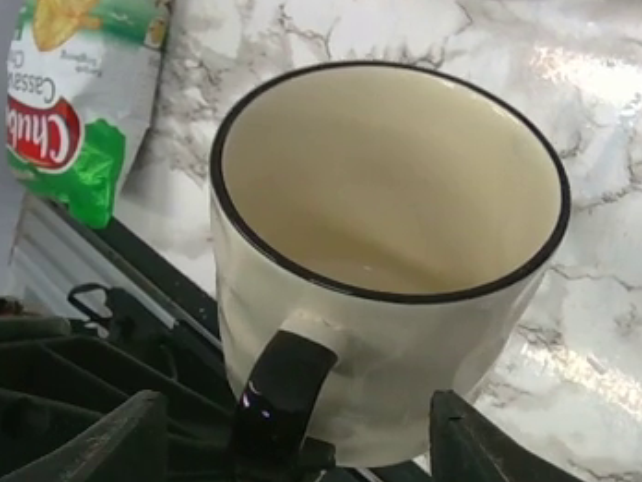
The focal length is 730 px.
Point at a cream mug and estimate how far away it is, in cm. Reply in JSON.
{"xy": [392, 204], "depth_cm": 22.0}
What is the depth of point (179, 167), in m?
0.594
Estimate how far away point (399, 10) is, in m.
0.448
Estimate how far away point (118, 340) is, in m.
0.579
